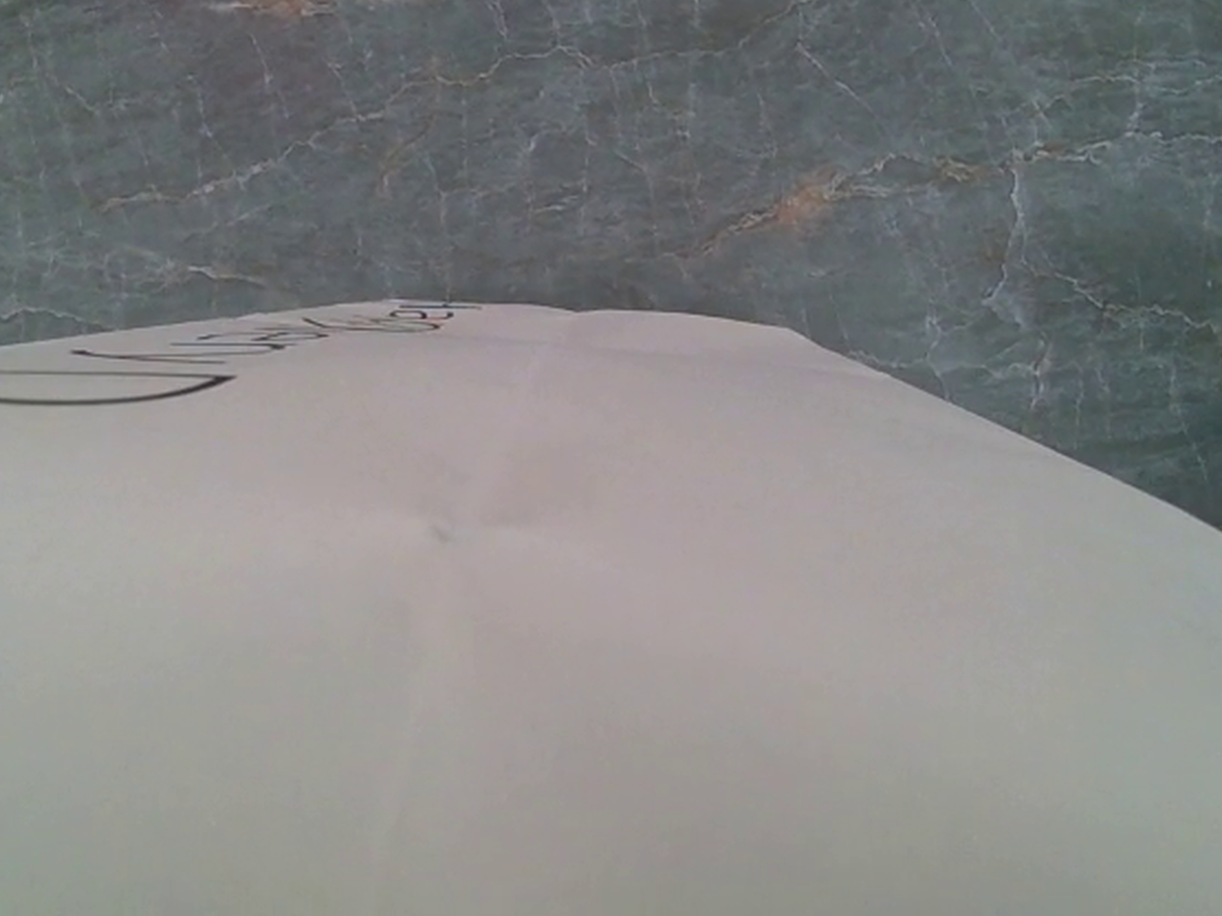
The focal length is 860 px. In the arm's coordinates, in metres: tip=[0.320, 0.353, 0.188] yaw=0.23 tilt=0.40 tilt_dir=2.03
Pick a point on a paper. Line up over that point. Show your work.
Paper: at (842, 723)
Spot straight below the gripper: (614, 458)
Gap right in the image: about 0.024 m
Gap up in the image: about 0.012 m (measured parallel to the ground, though from here the point appears below the landing spot)
Image right, in the arm's axes = (cos(yaw), sin(yaw)) = (cos(0.23), sin(0.23)) = (0.974, 0.228)
Image up, in the arm's axes = (-sin(yaw), cos(yaw)) = (-0.228, 0.974)
Move = gap right * image right + gap up * image up = 0.024 * (0.974, 0.228) + 0.012 * (-0.228, 0.974) = (0.021, 0.017) m
Goal = tip + move = (0.320, 0.353) + (0.021, 0.017) = (0.341, 0.370) m
Length of the move = sqrt(0.021^2 + 0.017^2) = 0.027 m
Lined up to begin with (within 0.02 m)? 0.027 >= 0.02, so no
